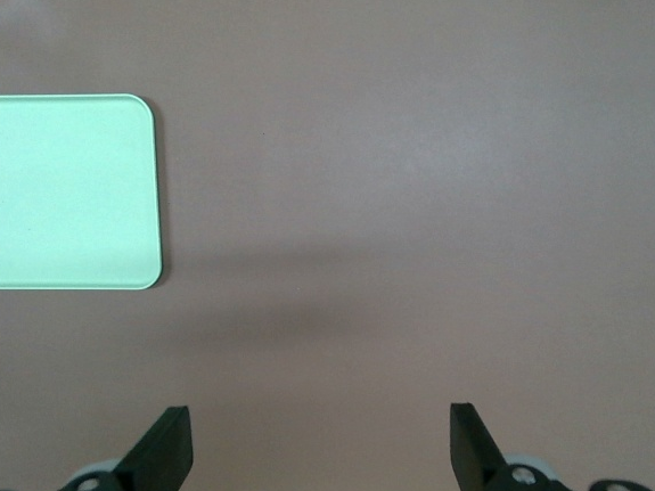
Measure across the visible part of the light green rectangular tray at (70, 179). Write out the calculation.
Real size ≈ 26.4 cm
Edges: (72, 96), (72, 287)
Size in pixels = 287 - 96 = 191 px
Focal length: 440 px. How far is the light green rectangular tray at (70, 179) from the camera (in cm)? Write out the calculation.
Depth = focal length · real size / size in pixels = 440 · 26.4 / 191 = 60.8 cm
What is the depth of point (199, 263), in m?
0.614
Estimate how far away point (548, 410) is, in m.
0.619
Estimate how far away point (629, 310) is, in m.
0.598
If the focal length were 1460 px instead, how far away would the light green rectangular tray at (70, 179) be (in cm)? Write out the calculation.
Depth = focal length · real size / size in pixels = 1460 · 26.4 / 191 = 201.8 cm
